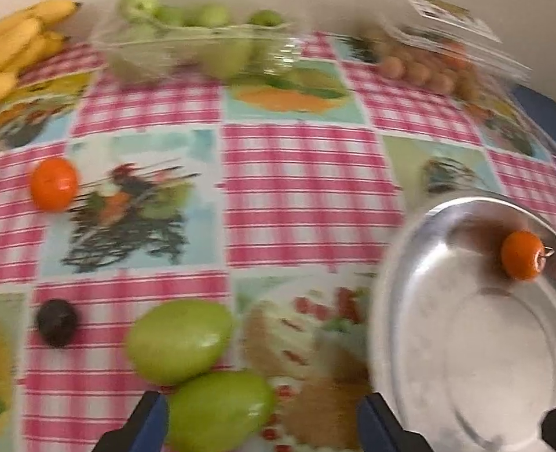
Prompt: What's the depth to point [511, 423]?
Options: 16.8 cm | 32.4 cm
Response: 16.8 cm

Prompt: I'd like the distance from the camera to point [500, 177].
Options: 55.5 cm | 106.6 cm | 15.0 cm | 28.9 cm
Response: 28.9 cm

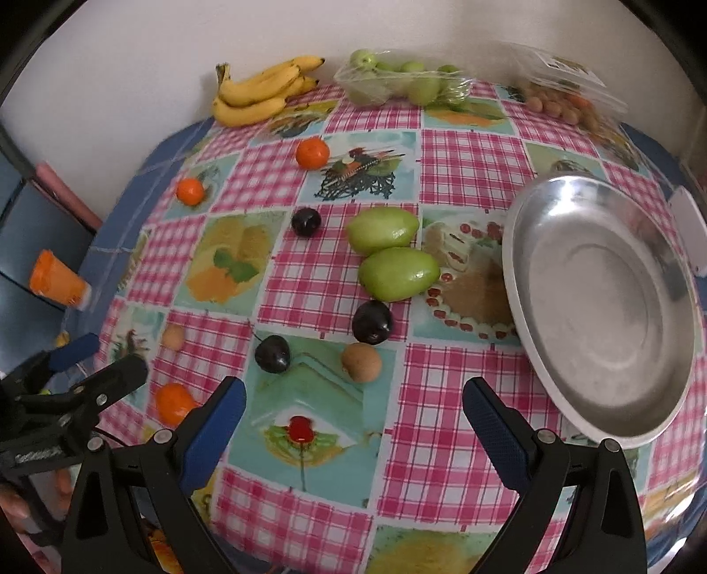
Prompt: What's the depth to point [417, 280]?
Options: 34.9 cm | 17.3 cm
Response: 17.3 cm

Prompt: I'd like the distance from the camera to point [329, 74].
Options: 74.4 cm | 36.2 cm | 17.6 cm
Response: 36.2 cm

